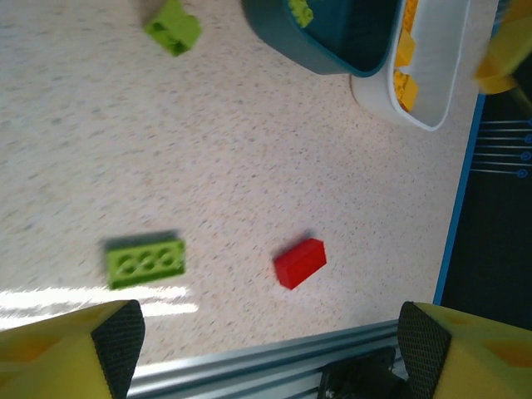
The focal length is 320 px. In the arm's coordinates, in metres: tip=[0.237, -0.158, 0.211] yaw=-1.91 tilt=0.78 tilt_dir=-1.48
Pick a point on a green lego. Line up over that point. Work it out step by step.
Green lego: at (176, 29)
Where the gripper would land: (94, 211)
Error right in the image ≈ 0.057 m
Error up in the image ≈ 0.132 m
Image right, in the arm's axes = (cos(yaw), sin(yaw)) = (cos(-1.91), sin(-1.91)) = (-0.333, -0.943)
Image up, in the arm's axes = (-sin(yaw), cos(yaw)) = (0.943, -0.333)
Move = error right × image right + error up × image up = 0.057 × (-0.333, -0.943) + 0.132 × (0.943, -0.333) = (0.105, -0.098) m
New position = tip + move = (0.237, -0.158) + (0.105, -0.098) = (0.342, -0.256) m
Distance to move = √(0.105² + (-0.098)²) = 0.144 m
Lined up before the move (within 0.02 m)? 0.144 ≥ 0.02, so no
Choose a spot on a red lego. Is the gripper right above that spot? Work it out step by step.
Red lego: at (303, 259)
Where the gripper would land: (94, 211)
Error right in the image ≈ 0.204 m
Error up in the image ≈ -0.081 m
Image right, in the arm's axes = (cos(yaw), sin(yaw)) = (cos(-1.91), sin(-1.91)) = (-0.333, -0.943)
Image up, in the arm's axes = (-sin(yaw), cos(yaw)) = (0.943, -0.333)
Move = error right × image right + error up × image up = 0.204 × (-0.333, -0.943) + (-0.081) × (0.943, -0.333) = (-0.144, -0.165) m
New position = tip + move = (0.237, -0.158) + (-0.144, -0.165) = (0.093, -0.323) m
Distance to move = √((-0.144)² + (-0.165)²) = 0.219 m
Lined up (within 0.02 m)? 0.219 ≥ 0.02, so no
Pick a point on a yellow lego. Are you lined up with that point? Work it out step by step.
Yellow lego: at (407, 45)
Where the gripper would land: (94, 211)
Error right in the image ≈ 0.379 m
Error up in the image ≈ 0.176 m
Image right, in the arm's axes = (cos(yaw), sin(yaw)) = (cos(-1.91), sin(-1.91)) = (-0.333, -0.943)
Image up, in the arm's axes = (-sin(yaw), cos(yaw)) = (0.943, -0.333)
Move = error right × image right + error up × image up = 0.379 × (-0.333, -0.943) + 0.176 × (0.943, -0.333) = (0.040, -0.416) m
New position = tip + move = (0.237, -0.158) + (0.040, -0.416) = (0.277, -0.574) m
Distance to move = √(0.040² + (-0.416)²) = 0.418 m
Lined up (within 0.02 m)? 0.418 ≥ 0.02, so no
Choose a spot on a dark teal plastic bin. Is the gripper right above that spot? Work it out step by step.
Dark teal plastic bin: at (346, 39)
Where the gripper would land: (94, 211)
Error right in the image ≈ 0.279 m
Error up in the image ≈ 0.169 m
Image right, in the arm's axes = (cos(yaw), sin(yaw)) = (cos(-1.91), sin(-1.91)) = (-0.333, -0.943)
Image up, in the arm's axes = (-sin(yaw), cos(yaw)) = (0.943, -0.333)
Move = error right × image right + error up × image up = 0.279 × (-0.333, -0.943) + 0.169 × (0.943, -0.333) = (0.066, -0.319) m
New position = tip + move = (0.237, -0.158) + (0.066, -0.319) = (0.303, -0.477) m
Distance to move = √(0.066² + (-0.319)²) = 0.326 m
Lined up (within 0.02 m)? 0.326 ≥ 0.02, so no
